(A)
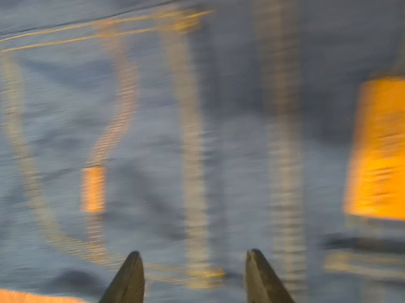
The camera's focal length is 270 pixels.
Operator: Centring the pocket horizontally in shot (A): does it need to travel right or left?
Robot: Right
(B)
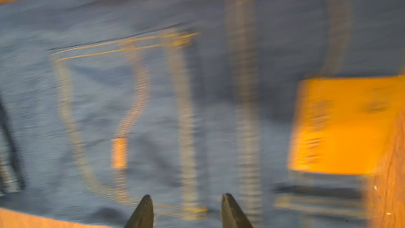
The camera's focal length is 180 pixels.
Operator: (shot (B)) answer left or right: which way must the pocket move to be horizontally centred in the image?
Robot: Right
